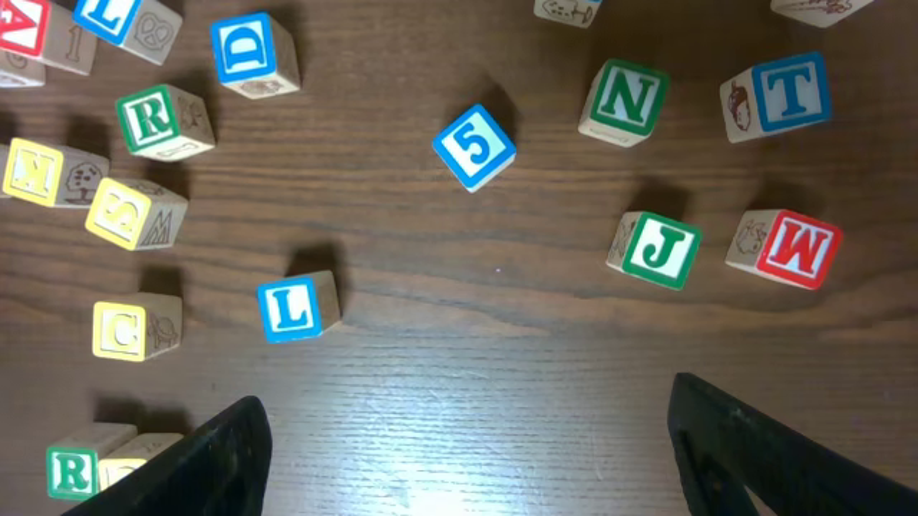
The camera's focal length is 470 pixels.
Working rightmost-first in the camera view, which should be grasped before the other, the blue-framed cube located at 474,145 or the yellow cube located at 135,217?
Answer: the blue-framed cube
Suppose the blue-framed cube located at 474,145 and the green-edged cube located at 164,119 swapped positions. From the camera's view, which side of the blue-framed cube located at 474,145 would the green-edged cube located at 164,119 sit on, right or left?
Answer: right
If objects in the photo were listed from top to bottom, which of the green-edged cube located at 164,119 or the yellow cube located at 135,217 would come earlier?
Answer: the green-edged cube
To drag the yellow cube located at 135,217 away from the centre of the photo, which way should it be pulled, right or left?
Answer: left
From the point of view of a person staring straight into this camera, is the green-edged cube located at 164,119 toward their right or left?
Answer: right
